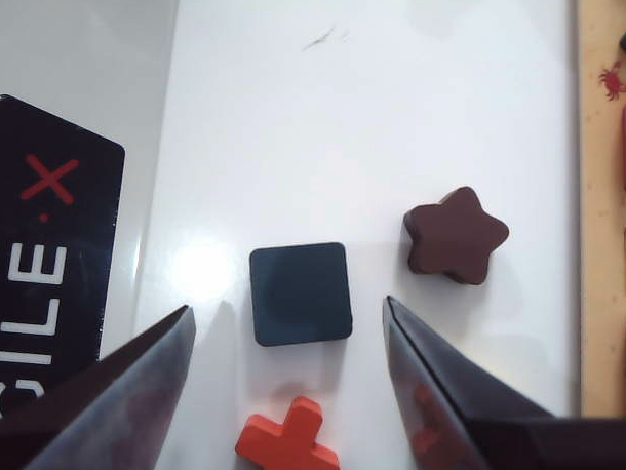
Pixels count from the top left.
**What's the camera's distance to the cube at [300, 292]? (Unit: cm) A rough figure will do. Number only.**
15

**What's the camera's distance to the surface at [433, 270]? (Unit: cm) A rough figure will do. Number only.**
15

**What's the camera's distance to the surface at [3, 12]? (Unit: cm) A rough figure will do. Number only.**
22

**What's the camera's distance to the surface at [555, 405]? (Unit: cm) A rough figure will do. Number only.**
16

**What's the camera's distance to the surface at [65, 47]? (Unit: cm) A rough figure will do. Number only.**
22

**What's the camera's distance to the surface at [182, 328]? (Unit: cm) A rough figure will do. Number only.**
11

